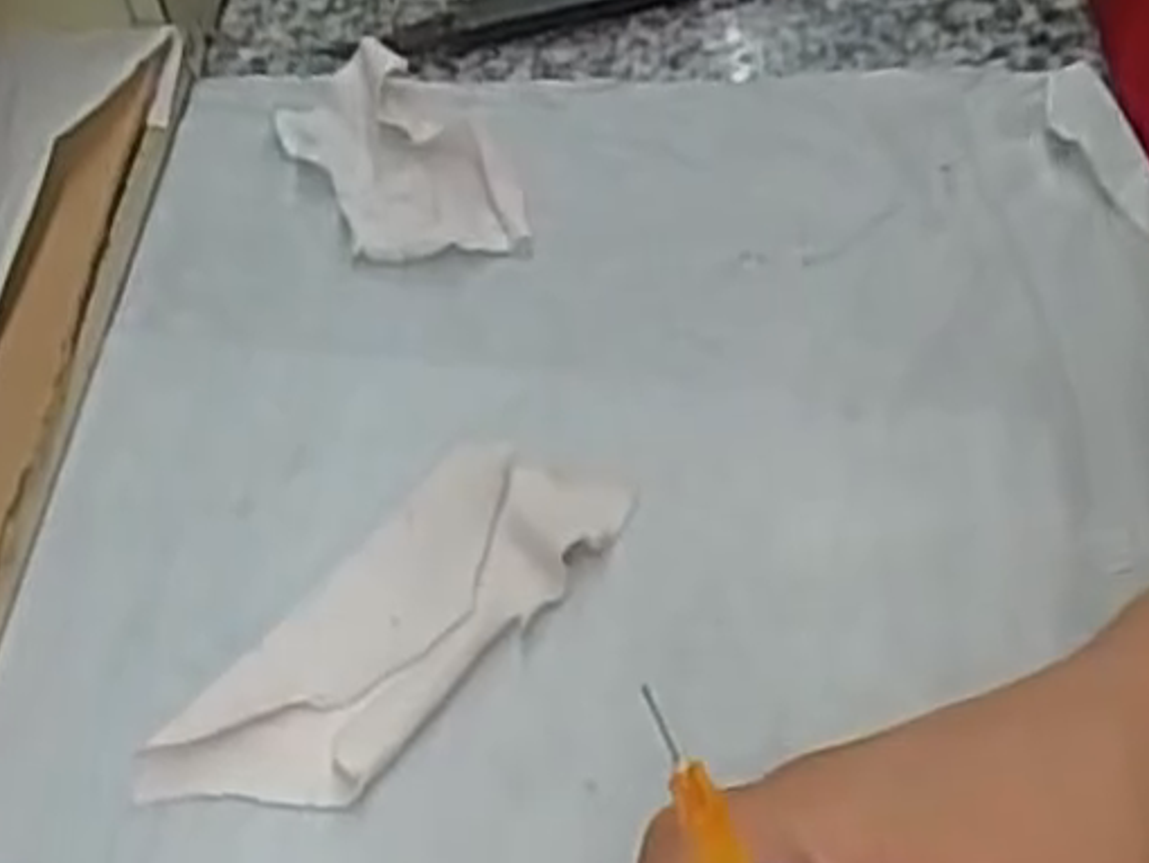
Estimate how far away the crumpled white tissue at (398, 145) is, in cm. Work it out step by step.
Edges: (361, 41), (523, 244)
True size ≈ 6.9 cm
Size in the image = √((523 − 361)² + (244 − 41)²) = 260 px
Focal length ≈ 1640 px
Depth = focal length × true size / size in the image = 1640 × 6.9 / 260 = 43.5 cm
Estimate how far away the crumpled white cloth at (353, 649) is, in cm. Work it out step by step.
Edges: (137, 800), (630, 491)
True size ≈ 12.1 cm
Size in the image = √((630 − 137)² + (800 − 491)²) = 582 px
Depth = focal length × true size / size in the image = 1640 × 12.1 / 582 = 34.1 cm
